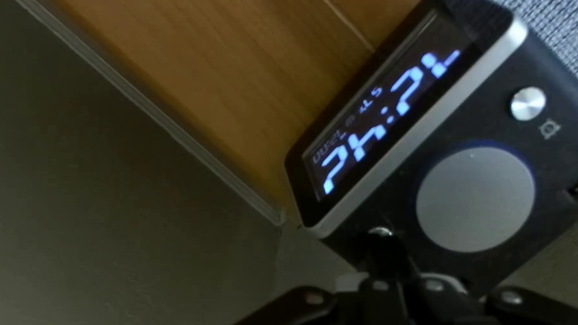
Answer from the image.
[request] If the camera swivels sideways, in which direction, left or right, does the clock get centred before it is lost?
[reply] right
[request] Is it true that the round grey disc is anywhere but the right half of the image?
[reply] no
